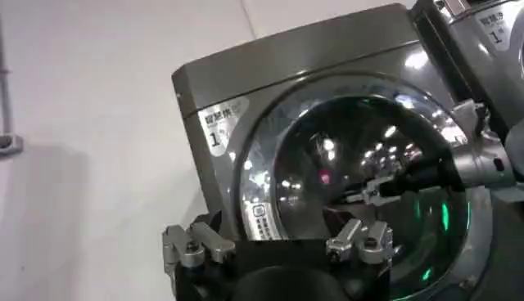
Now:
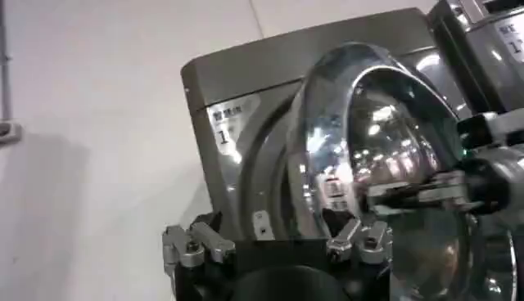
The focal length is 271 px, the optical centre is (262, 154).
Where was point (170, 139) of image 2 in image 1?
[168, 143]
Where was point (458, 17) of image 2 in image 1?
[441, 10]
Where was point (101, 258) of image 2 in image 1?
[105, 263]
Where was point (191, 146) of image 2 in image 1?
[189, 149]
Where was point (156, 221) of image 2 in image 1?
[158, 224]
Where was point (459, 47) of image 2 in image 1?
[443, 39]
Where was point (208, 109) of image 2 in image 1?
[199, 112]
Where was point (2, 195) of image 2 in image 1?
[6, 206]
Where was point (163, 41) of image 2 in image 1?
[156, 46]
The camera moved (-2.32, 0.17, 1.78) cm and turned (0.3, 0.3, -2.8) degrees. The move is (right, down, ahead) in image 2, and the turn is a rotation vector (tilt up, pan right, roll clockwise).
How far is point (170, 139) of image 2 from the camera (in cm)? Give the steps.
In image 1: (168, 143)
Lens distortion: small
With the camera's turn undone = (168, 143) rotated by (-0.3, -0.3, 2.8) degrees = (167, 140)
Shift in x = 167 - 170 = -3 px, too small to triangulate
Depth ~ 139.1 cm
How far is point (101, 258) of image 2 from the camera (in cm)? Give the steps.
In image 1: (105, 263)
Lens distortion: small
With the camera's turn undone = (105, 263) rotated by (-0.3, -0.3, 2.8) degrees = (98, 257)
Shift in x = 98 - 101 = -3 px, too small to triangulate
Depth ~ 119.7 cm
